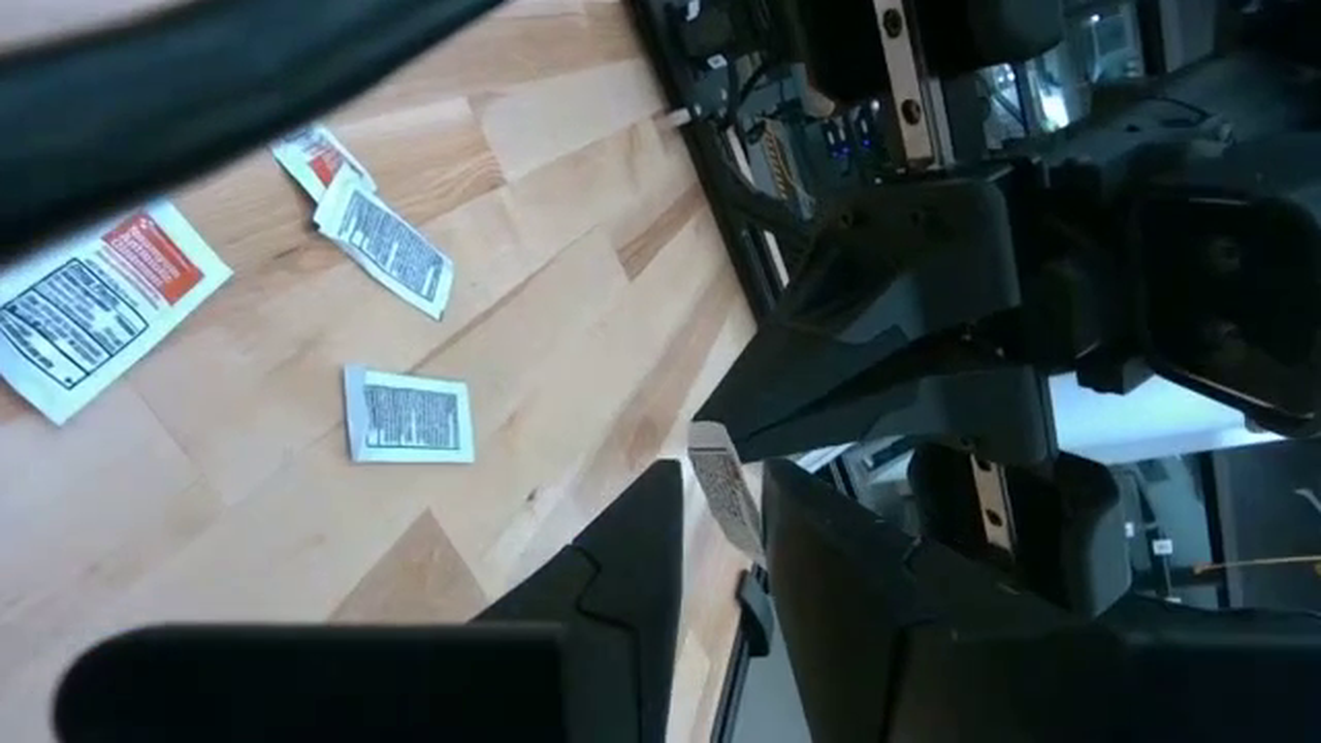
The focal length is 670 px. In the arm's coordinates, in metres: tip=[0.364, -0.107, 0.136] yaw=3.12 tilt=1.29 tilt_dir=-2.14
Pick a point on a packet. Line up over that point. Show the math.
Packet: at (717, 465)
Spot straight below the gripper: (204, 614)
Gap right in the picture: about 0.028 m
Gap up in the picture: about 0.022 m
Picture right, in the arm's axes = (cos(yaw), sin(yaw)) = (cos(3.12), sin(3.12)) = (-1.000, 0.022)
Picture up, in the arm's axes = (-sin(yaw), cos(yaw)) = (-0.022, -1.000)
Move = gap right * picture right + gap up * picture up = 0.028 * (-1.000, 0.022) + 0.022 * (-0.022, -1.000) = (-0.028, -0.021) m
Target = tip + move = (0.364, -0.107) + (-0.028, -0.021) = (0.336, -0.128) m
Length of the move = sqrt((-0.028)^2 + (-0.021)^2) = 0.035 m
Lined up before the move (within 0.02 m)? 0.035 >= 0.02, so no
